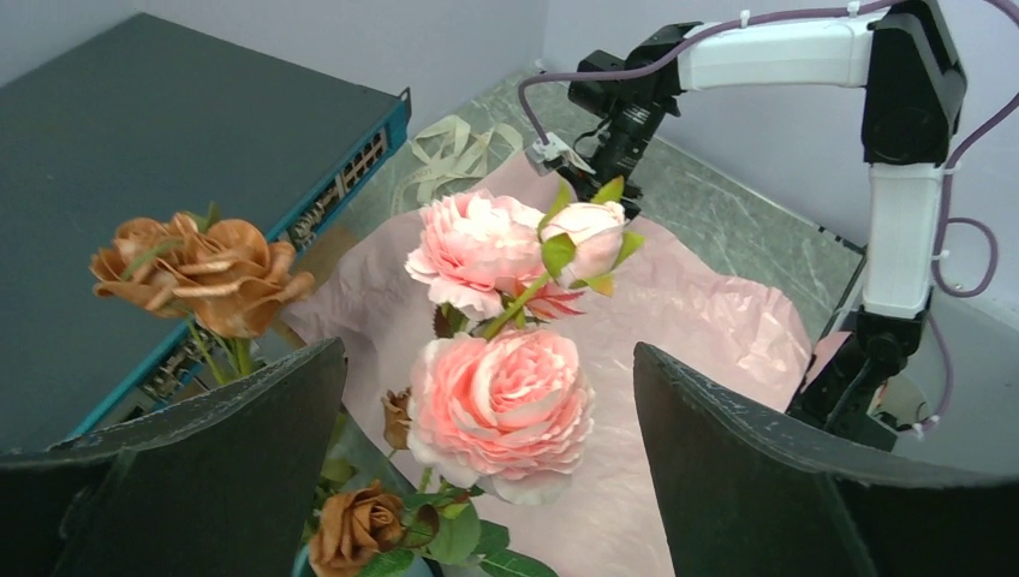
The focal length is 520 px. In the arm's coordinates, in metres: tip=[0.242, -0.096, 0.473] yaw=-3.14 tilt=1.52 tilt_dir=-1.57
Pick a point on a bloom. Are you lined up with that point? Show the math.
Bloom: pixel (500, 405)
Spot straight below the gripper: (482, 408)
Gap right in the image ~ 0.006 m
Gap up in the image ~ 0.002 m
Image right, in the arm's axes = (cos(yaw), sin(yaw)) = (cos(-3.14), sin(-3.14)) = (-1.000, -0.002)
Image up, in the arm's axes = (-sin(yaw), cos(yaw)) = (0.002, -1.000)
Move = gap right * image right + gap up * image up = 0.006 * (-1.000, -0.002) + 0.002 * (0.002, -1.000) = (-0.006, -0.002) m
Goal = tip + move = (0.242, -0.096) + (-0.006, -0.002) = (0.236, -0.098) m
Length of the move = sqrt((-0.006)**2 + (-0.002)**2) = 0.006 m
Lined up (within 0.02 m)? 0.006 < 0.02, so yes
